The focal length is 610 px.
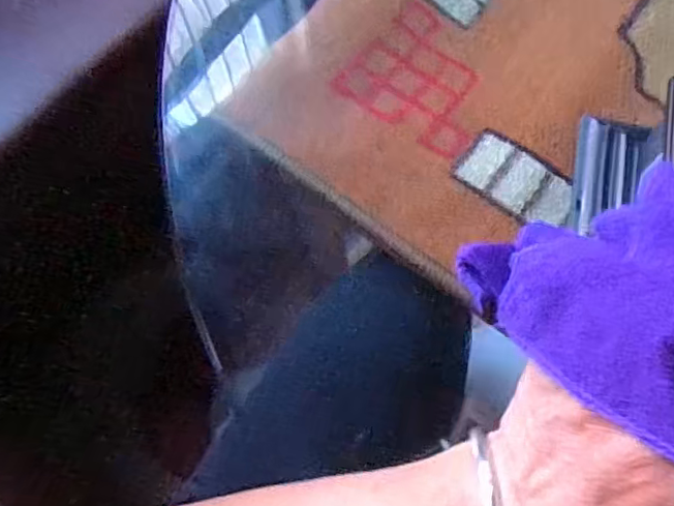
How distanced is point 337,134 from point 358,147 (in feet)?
0.05

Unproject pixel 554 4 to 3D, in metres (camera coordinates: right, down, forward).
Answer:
(0.161, -0.182, 0.415)

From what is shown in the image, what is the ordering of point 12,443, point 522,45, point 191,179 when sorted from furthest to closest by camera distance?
point 12,443, point 522,45, point 191,179

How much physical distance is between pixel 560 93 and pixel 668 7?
4.63 inches

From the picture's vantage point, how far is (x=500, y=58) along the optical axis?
1.326 ft

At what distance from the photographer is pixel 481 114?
0.39 m

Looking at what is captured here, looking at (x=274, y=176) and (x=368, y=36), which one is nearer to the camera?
(x=274, y=176)

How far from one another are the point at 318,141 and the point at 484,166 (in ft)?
0.35

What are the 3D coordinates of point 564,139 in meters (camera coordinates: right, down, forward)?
(0.151, -0.075, 0.376)

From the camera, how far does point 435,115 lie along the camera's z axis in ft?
1.28

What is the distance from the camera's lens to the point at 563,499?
20.0 cm

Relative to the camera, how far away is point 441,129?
38.7 centimetres

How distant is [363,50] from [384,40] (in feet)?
0.06

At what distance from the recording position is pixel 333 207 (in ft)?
1.21

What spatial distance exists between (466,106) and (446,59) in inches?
1.61

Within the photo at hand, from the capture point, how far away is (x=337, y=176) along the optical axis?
377 mm

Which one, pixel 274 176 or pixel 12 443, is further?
pixel 12 443

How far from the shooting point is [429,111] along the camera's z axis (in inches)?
15.49

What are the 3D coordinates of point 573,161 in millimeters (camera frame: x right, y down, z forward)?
(154, -59, 372)

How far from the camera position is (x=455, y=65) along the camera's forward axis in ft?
1.33

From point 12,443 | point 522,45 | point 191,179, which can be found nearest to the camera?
point 191,179

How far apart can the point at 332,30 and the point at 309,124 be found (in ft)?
0.25
